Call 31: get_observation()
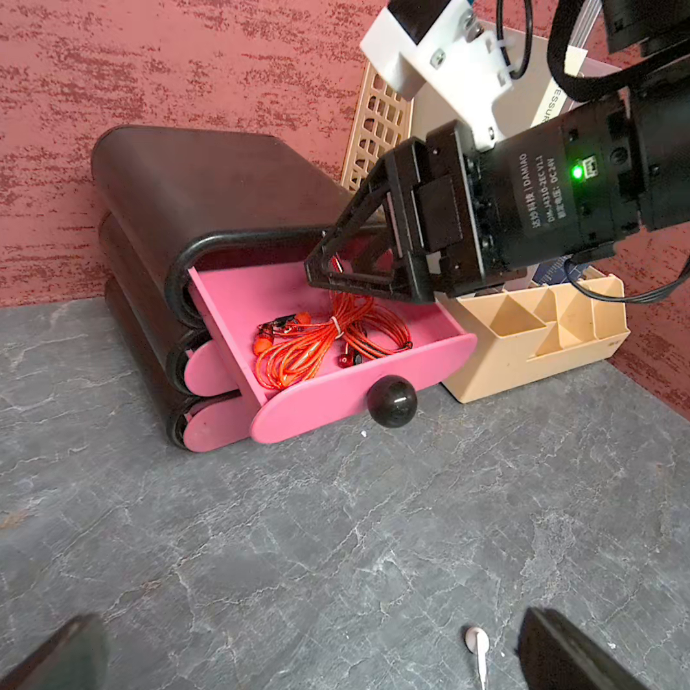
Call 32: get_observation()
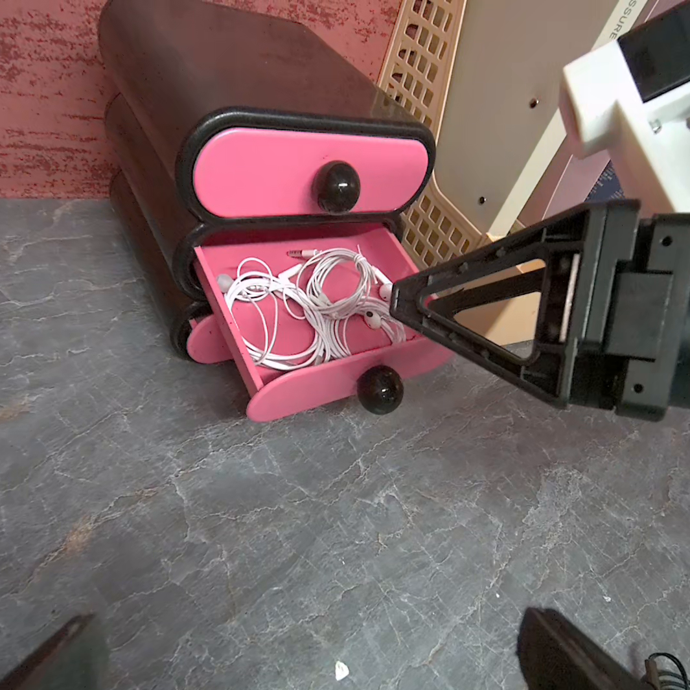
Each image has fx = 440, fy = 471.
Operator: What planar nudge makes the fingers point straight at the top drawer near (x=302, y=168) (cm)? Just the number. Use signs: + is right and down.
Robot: -0.7, -7.8
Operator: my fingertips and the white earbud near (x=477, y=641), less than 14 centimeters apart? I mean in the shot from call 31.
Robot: nope
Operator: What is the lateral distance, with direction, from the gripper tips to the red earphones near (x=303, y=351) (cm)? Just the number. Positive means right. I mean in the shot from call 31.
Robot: -0.7
